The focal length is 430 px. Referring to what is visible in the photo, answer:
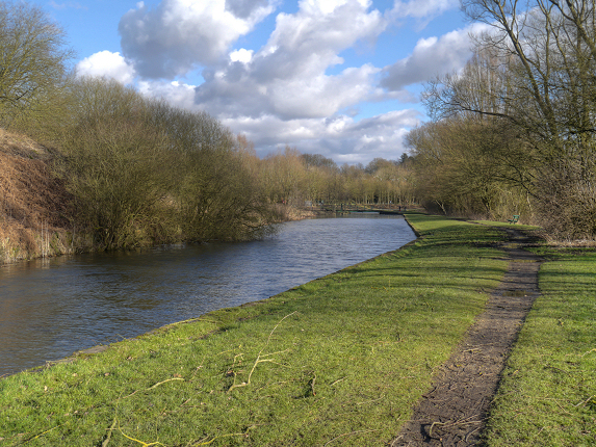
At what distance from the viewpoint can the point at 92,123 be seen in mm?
27698

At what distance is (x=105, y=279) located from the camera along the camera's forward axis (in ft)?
54.4

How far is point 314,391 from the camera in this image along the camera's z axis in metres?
4.86

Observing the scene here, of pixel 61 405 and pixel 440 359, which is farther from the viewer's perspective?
pixel 440 359

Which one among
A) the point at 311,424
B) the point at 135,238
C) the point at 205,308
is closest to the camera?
the point at 311,424

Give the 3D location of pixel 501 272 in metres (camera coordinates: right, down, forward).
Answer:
(6.21, 1.50, 13.03)

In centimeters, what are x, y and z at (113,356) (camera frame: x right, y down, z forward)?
(-286, 206, 677)

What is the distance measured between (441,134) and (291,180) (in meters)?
36.0

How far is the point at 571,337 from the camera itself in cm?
640

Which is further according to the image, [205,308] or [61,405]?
[205,308]

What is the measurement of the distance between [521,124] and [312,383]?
19197 millimetres

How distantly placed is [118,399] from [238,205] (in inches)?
1091

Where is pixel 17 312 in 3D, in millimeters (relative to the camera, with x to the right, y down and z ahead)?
(-7466, 2363, 11605)

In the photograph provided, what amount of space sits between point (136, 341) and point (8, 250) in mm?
16158

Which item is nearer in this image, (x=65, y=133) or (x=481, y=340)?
(x=481, y=340)

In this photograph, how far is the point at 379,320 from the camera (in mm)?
7921

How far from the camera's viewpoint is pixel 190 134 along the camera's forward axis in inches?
1731

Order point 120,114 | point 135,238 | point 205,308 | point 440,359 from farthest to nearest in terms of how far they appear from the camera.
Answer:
point 120,114 → point 135,238 → point 205,308 → point 440,359

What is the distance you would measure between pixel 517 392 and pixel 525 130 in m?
18.6

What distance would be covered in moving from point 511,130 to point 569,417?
19844mm

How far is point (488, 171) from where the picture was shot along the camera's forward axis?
930 inches

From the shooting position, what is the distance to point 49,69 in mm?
28619

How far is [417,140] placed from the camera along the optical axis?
59041 mm
